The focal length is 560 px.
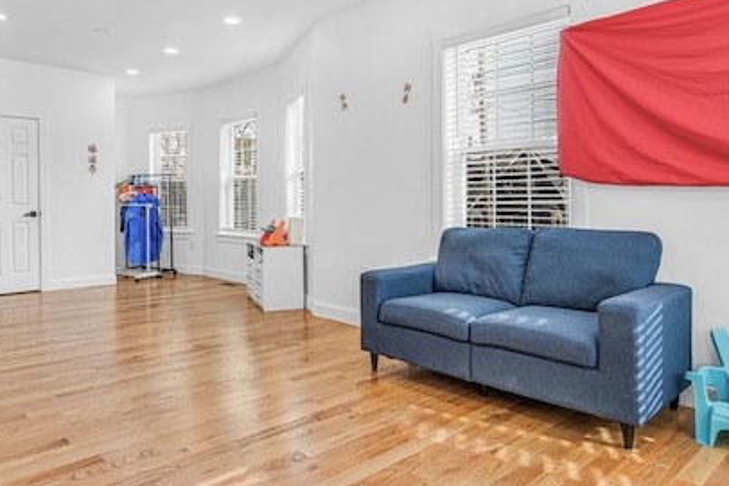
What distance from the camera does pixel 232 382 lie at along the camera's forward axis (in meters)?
3.24

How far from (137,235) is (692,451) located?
21.8ft

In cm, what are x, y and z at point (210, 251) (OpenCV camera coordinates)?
(-217, 12, 767)

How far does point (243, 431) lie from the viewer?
8.47 ft

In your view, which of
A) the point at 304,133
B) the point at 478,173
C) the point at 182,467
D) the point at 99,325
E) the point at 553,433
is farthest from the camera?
the point at 304,133

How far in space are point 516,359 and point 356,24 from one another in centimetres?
305

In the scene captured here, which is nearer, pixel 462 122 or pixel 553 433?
pixel 553 433

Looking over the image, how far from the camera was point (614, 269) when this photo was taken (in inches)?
118

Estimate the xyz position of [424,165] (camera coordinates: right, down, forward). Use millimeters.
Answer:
(421, -572, 4117)

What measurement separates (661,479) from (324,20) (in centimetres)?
412

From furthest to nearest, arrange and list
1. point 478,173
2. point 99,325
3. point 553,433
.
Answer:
point 99,325 > point 478,173 > point 553,433

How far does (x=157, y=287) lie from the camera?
6.64 m

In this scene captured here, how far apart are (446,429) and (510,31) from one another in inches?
96.5

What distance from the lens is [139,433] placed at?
8.25 feet

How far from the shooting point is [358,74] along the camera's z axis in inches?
180

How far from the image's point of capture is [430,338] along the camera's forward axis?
3.16 metres

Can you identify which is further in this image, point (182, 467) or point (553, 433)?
point (553, 433)

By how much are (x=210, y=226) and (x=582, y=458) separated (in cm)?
608

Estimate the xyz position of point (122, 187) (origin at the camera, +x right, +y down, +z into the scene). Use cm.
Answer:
(-350, -81, 769)

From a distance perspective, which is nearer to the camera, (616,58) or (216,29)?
(616,58)

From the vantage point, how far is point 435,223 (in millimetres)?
4051

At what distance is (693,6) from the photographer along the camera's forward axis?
2.82 metres

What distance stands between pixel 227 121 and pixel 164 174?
1.52 metres
